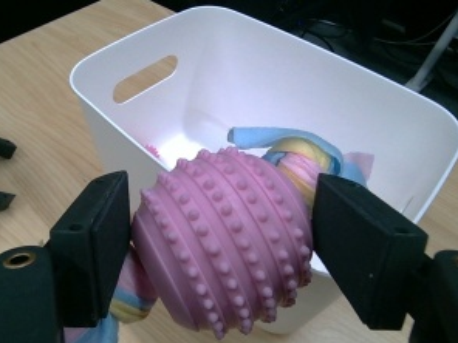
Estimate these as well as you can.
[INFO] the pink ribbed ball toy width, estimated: 4.8 centimetres
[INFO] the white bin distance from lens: 35.3 centimetres
